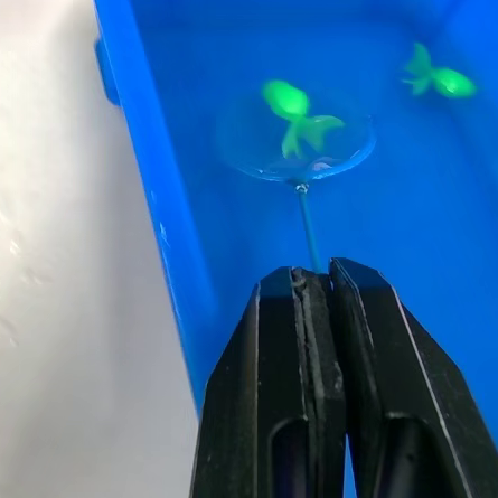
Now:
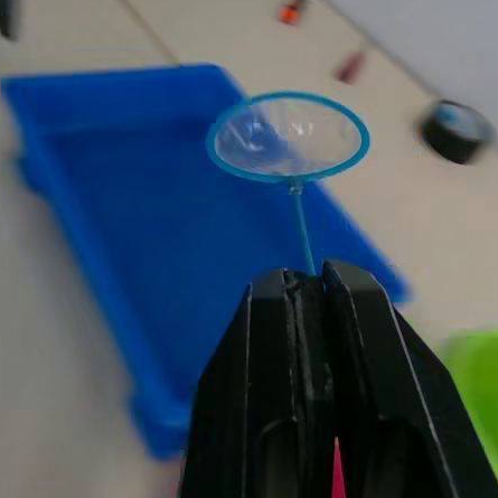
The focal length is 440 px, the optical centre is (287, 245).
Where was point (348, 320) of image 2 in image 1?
on the gripper
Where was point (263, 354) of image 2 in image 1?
on the gripper
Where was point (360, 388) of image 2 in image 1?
on the gripper
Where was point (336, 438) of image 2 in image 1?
on the gripper
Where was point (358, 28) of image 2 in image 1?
out of view
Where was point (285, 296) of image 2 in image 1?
on the gripper
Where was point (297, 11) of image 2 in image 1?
out of view
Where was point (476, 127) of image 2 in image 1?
out of view
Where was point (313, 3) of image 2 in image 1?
out of view
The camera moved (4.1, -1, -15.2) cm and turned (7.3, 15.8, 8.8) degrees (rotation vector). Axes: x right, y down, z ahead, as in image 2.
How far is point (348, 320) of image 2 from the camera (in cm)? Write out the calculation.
Match in image 1: it moves with the camera, so can't triangulate
Depth ≈ 6.8 cm
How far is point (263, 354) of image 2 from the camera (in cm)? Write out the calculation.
Match in image 1: it moves with the camera, so can't triangulate
Depth ≈ 6.2 cm
